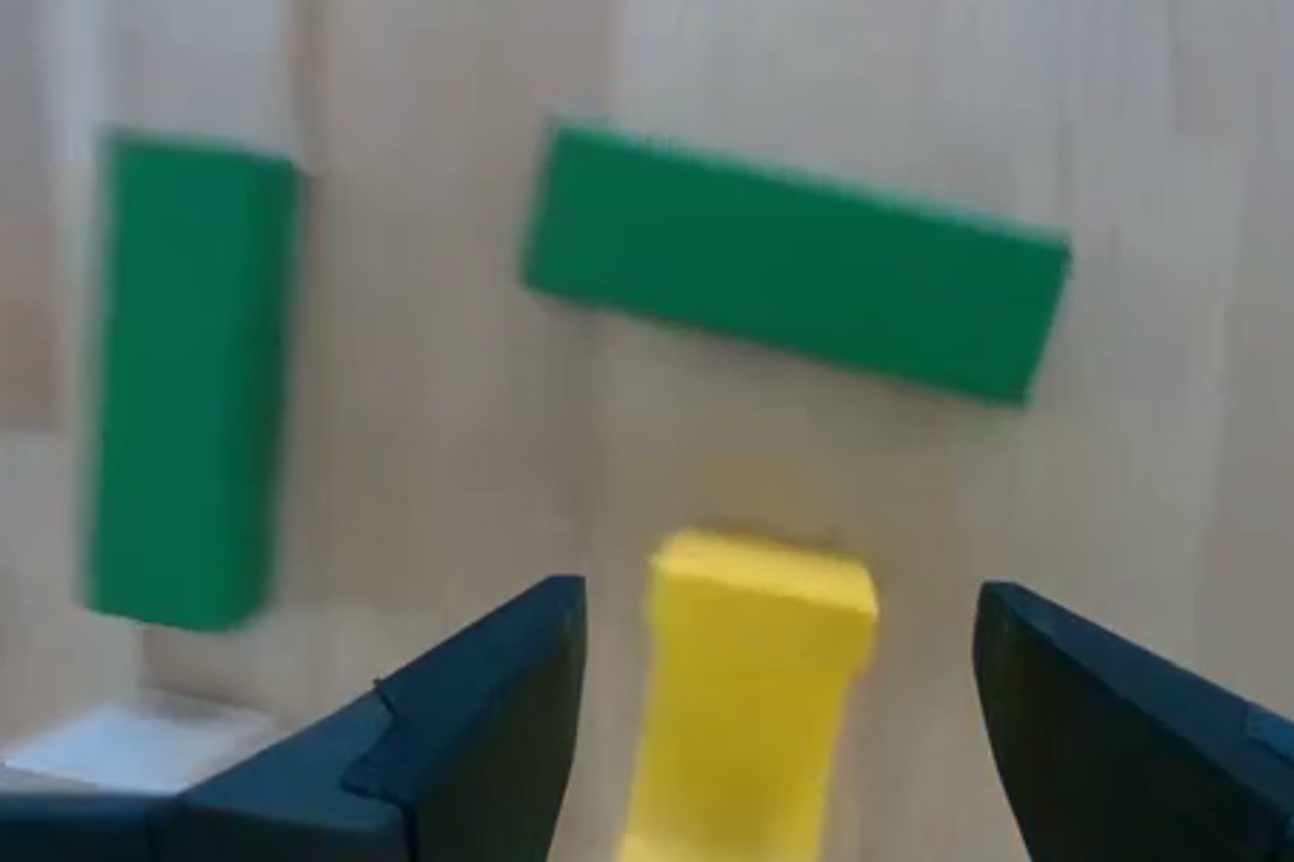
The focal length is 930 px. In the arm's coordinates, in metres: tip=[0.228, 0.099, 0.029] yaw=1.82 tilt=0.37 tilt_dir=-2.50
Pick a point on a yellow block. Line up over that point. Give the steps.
Yellow block: at (749, 695)
Spot straight below the gripper: (794, 592)
Error right in the picture ≈ -0.006 m
Error up in the picture ≈ -0.015 m
Picture right, in the arm's axes = (cos(yaw), sin(yaw)) = (cos(1.82), sin(1.82)) = (-0.247, 0.969)
Picture up, in the arm's axes = (-sin(yaw), cos(yaw)) = (-0.969, -0.247)
Move = error right × picture right + error up × picture up = -0.006 × (-0.247, 0.969) + (-0.015) × (-0.969, -0.247) = (0.016, -0.002) m
New position = tip + move = (0.228, 0.099) + (0.016, -0.002) = (0.244, 0.097) m
Distance to move = √(0.016² + (-0.002)²) = 0.016 m
Lined up to begin with (within 0.02 m)? 0.016 < 0.02, so yes
